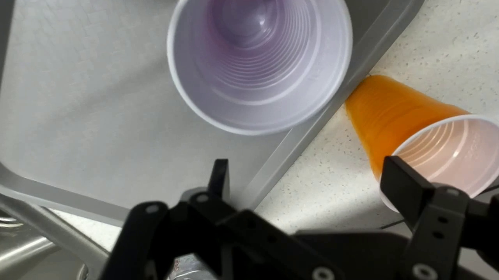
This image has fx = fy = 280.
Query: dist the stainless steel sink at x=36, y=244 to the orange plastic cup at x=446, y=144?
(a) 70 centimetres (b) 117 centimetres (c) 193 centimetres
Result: (a) 70 centimetres
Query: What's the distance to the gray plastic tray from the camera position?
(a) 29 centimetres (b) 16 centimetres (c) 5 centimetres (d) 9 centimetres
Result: (a) 29 centimetres
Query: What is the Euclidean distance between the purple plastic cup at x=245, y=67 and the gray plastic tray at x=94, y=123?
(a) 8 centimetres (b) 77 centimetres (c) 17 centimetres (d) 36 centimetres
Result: (c) 17 centimetres
